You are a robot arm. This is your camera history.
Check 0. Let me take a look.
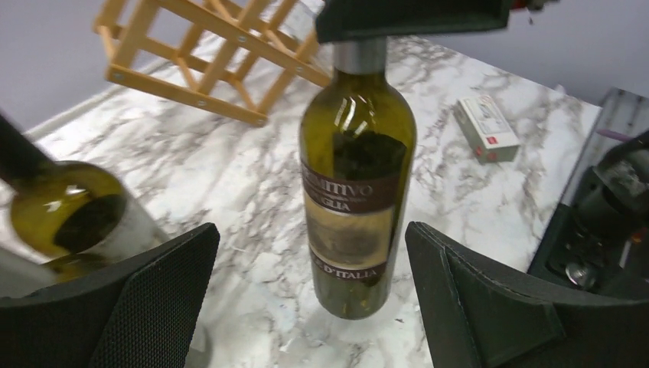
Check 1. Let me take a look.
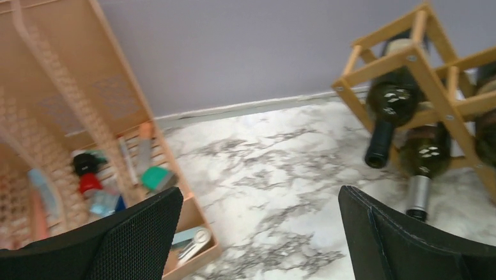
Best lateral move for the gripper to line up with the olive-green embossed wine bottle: right.
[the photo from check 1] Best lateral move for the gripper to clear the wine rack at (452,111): left.
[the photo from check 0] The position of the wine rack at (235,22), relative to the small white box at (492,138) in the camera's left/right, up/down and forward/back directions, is 0.360 metres to the left, 0.137 metres up and 0.066 metres back.
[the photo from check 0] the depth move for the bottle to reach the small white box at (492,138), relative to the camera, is farther
